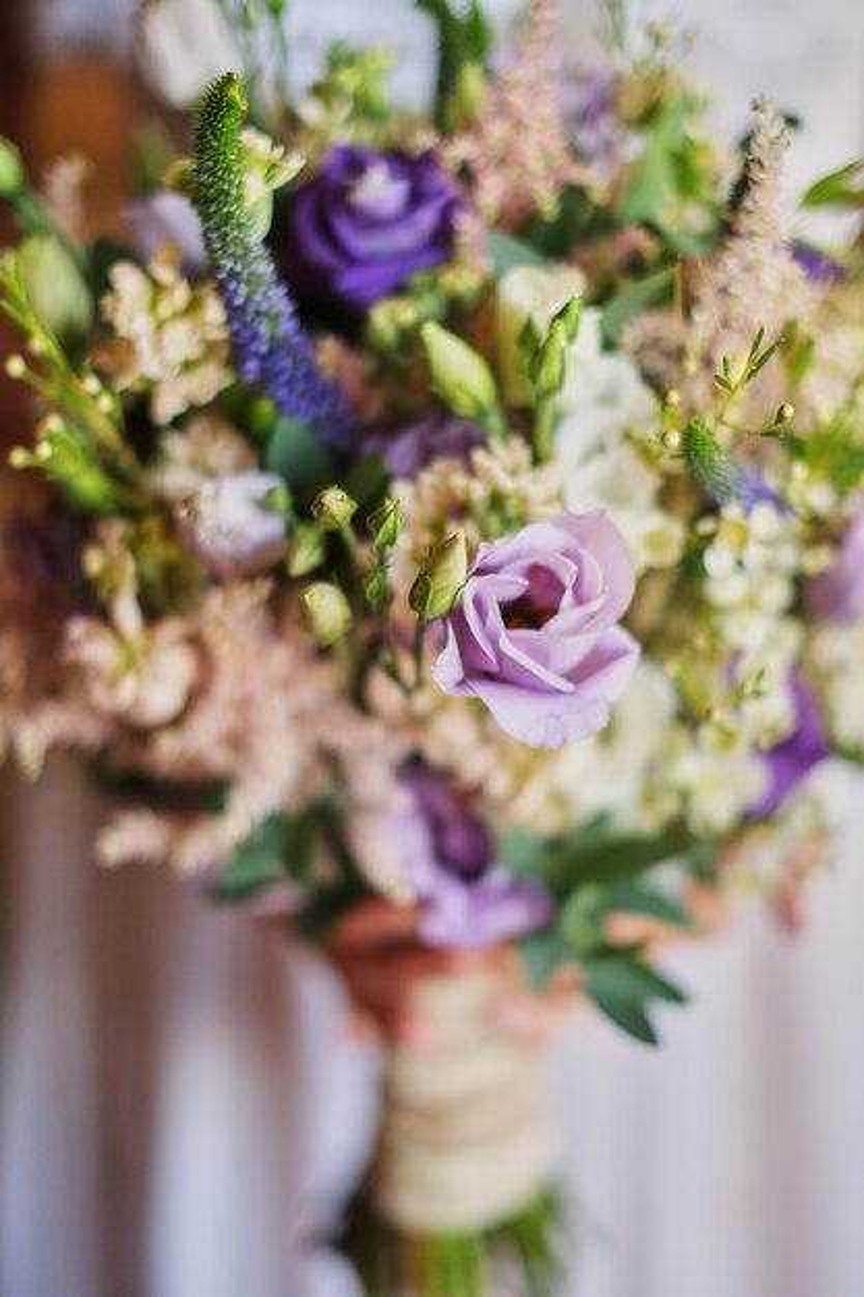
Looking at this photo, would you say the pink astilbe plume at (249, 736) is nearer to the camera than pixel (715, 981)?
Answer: Yes.
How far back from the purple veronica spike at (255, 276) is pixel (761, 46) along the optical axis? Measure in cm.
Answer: 20.1
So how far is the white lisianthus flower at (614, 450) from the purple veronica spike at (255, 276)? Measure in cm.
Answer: 10.8
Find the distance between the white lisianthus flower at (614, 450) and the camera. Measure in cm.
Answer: 55.7
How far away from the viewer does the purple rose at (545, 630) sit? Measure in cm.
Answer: 48.6
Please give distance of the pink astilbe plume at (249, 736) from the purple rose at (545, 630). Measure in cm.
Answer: 15.4
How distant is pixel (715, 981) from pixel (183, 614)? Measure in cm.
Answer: 37.5
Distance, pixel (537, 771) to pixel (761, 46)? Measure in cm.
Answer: 29.2
